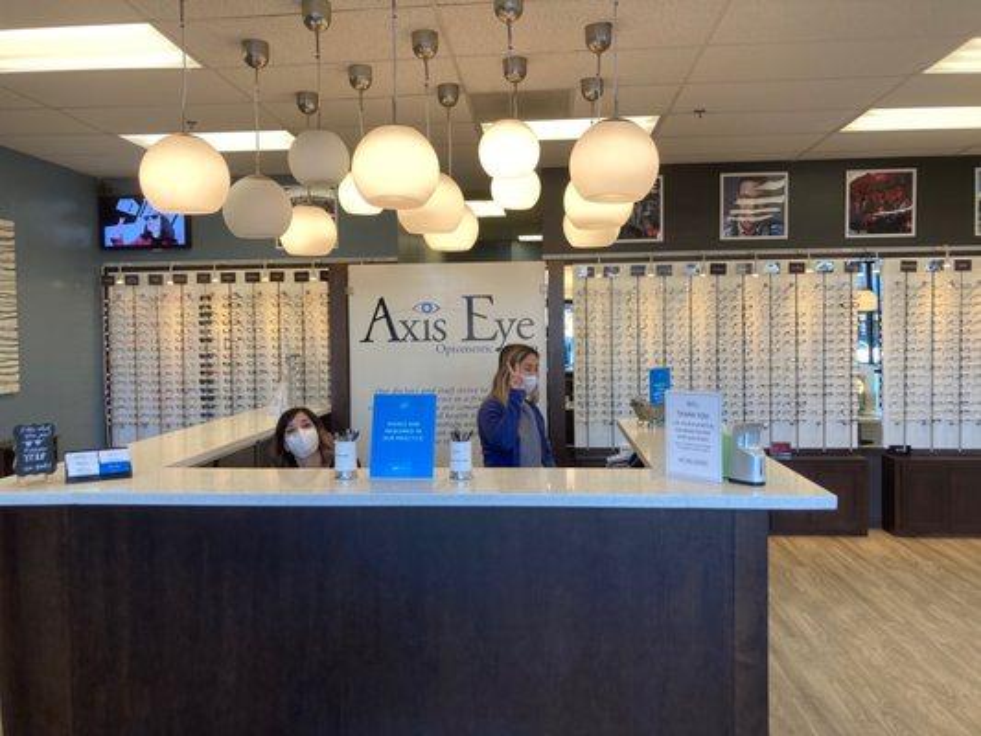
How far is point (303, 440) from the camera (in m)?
3.648
